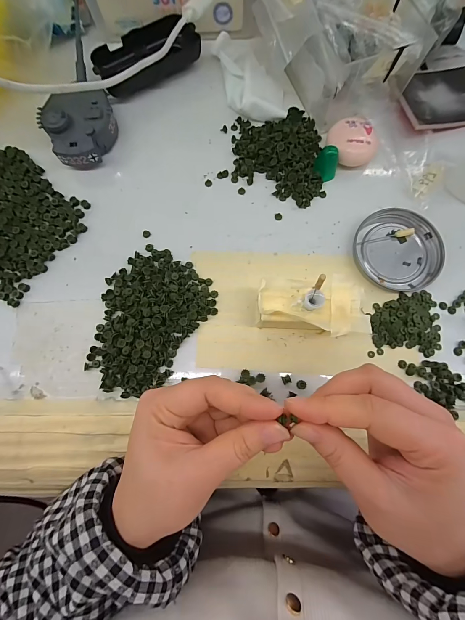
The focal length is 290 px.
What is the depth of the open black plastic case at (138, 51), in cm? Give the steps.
Edges: (95, 74), (194, 25)
Physical size ≈ 11.6 cm
Size in the image = √((194 − 95)² + (74 − 25)²) = 110 px
Distance = focal length × physical size / size in the image = 290 × 11.6 / 110 = 30.6 cm
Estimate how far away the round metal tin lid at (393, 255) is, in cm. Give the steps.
Edges: (352, 251), (445, 251)
Physical size ≈ 8.5 cm
Size in the image = 445 − 352 = 93 px
Distance = focal length × physical size / size in the image = 290 × 8.5 / 93 = 26.5 cm
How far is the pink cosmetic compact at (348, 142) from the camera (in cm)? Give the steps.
Edges: (326, 142), (377, 142)
Physical size ≈ 5.0 cm
Size in the image = 377 − 326 = 51 px
Distance = focal length × physical size / size in the image = 290 × 5.0 / 51 = 28.4 cm
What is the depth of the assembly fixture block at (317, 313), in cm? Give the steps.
Edges: (257, 309), (363, 296)
Physical size ≈ 8.9 cm
Size in the image = √((363 − 257)² + (309 − 296)²) = 107 px
Distance = focal length × physical size / size in the image = 290 × 8.9 / 107 = 24.1 cm
